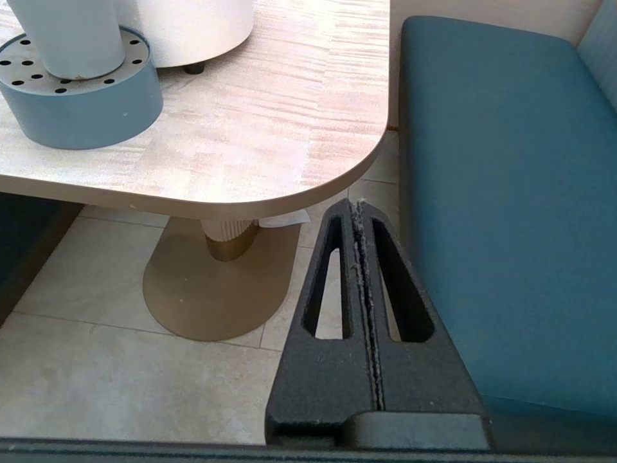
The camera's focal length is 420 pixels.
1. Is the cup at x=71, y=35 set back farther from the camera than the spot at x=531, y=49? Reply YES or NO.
NO.
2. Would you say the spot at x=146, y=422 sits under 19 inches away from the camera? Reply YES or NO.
NO.
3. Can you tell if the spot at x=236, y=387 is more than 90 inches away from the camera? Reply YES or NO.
NO.
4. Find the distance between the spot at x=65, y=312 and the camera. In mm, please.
Approximately 1023 millimetres.
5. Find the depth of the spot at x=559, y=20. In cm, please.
Approximately 124.2 centimetres.
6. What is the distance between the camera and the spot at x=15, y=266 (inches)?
Approximately 38.7 inches.
